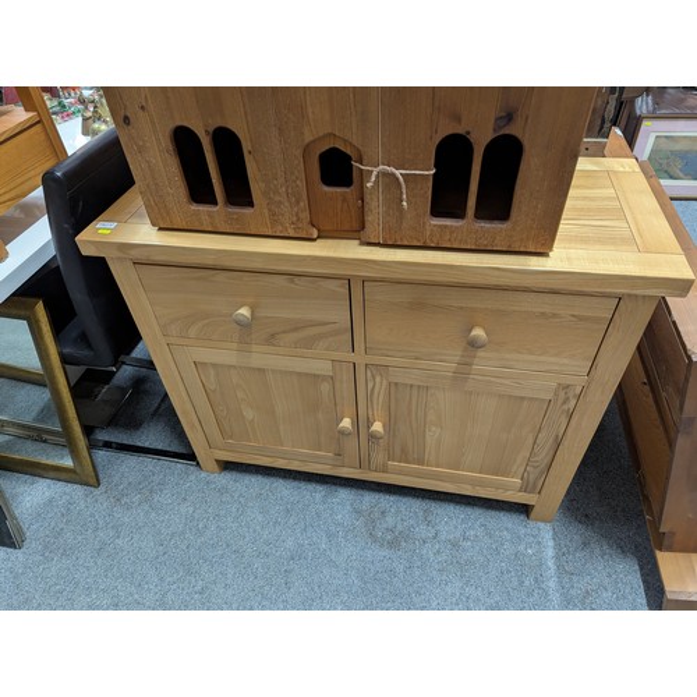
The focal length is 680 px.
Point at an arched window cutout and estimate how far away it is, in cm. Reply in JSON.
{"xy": [498, 179], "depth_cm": 124.5}
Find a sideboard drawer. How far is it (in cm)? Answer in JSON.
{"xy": [487, 326], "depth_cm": 124.1}
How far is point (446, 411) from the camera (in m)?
1.450
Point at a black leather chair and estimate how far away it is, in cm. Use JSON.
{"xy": [91, 287], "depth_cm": 152.2}
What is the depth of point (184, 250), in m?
1.229
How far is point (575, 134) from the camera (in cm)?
102.2
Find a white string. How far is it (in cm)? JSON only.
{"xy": [395, 174], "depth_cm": 109.7}
